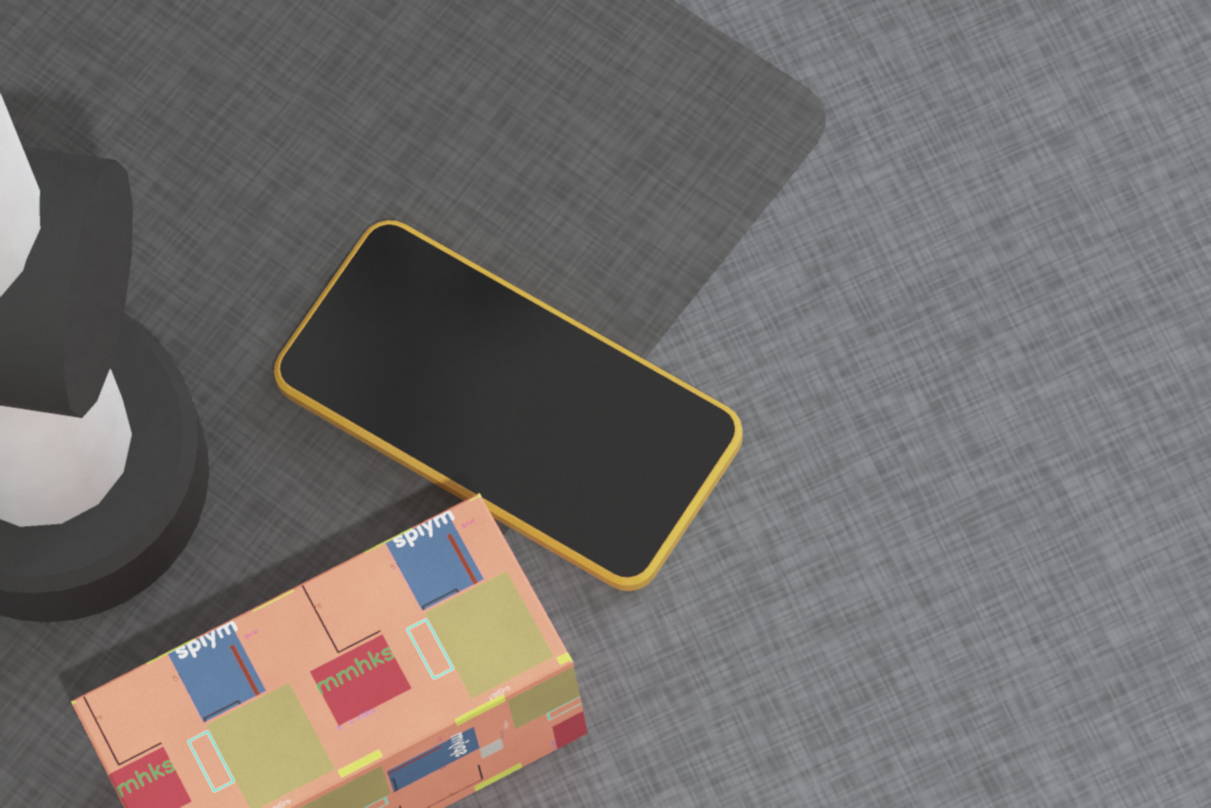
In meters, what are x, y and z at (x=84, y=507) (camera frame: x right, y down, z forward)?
(-0.161, 0.032, 1.611)

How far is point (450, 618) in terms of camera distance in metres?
1.556

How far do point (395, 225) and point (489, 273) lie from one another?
0.035 metres

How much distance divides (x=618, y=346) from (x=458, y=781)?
15.5cm

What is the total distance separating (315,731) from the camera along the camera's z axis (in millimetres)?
1546

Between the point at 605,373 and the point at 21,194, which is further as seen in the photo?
the point at 605,373

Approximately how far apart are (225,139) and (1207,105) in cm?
31.9

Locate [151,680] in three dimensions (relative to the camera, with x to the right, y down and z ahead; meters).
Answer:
(-0.136, 0.083, 1.555)

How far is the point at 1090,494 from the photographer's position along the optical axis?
5.355 feet

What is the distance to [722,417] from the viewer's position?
1.641 m

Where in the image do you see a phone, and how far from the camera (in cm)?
(509, 404), 164.7 cm

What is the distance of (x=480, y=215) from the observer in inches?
66.18

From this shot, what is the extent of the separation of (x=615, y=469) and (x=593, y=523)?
0.019 metres

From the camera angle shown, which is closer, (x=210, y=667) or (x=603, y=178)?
(x=210, y=667)

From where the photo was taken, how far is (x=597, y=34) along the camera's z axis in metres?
1.703

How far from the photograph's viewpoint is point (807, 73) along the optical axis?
1.693 meters

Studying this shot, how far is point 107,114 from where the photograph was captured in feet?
5.587
